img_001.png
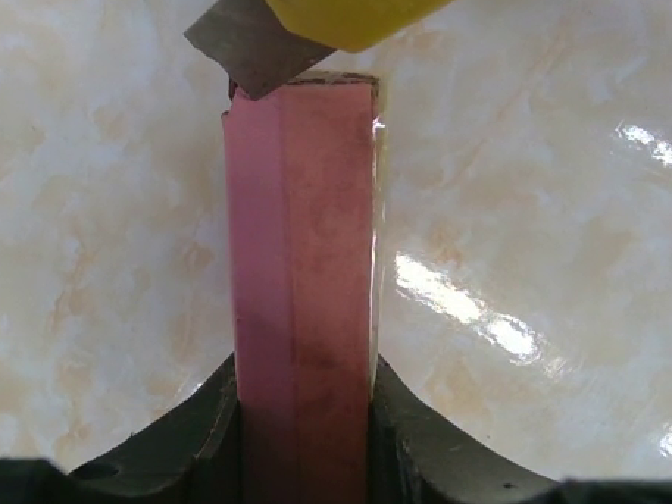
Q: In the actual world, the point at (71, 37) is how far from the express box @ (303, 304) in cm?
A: 12.5
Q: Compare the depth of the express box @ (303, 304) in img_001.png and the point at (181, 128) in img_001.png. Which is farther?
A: point at (181, 128) in img_001.png
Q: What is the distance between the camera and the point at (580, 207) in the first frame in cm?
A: 17.9
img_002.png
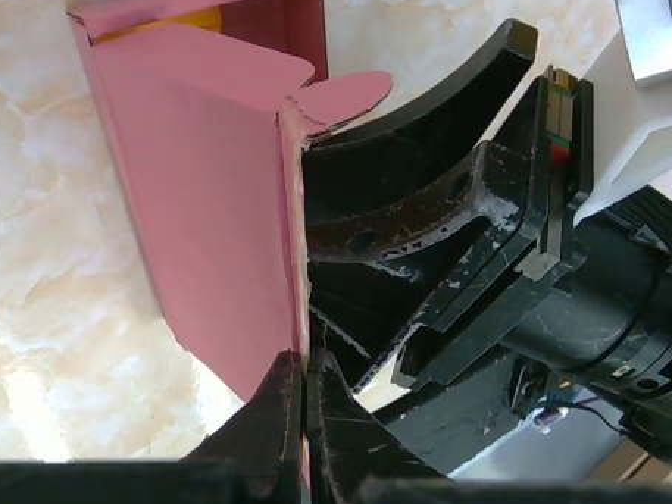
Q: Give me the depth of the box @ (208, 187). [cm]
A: 15.5
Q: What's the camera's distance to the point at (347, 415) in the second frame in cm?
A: 9.7
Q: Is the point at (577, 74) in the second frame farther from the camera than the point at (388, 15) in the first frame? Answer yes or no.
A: yes
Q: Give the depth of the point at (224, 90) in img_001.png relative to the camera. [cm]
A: 17.2
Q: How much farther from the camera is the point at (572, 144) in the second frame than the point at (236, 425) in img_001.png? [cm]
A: 5.4
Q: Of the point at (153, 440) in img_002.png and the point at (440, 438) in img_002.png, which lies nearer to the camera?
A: point at (153, 440) in img_002.png
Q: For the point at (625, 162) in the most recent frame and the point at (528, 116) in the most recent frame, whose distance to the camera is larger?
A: point at (528, 116) in the most recent frame
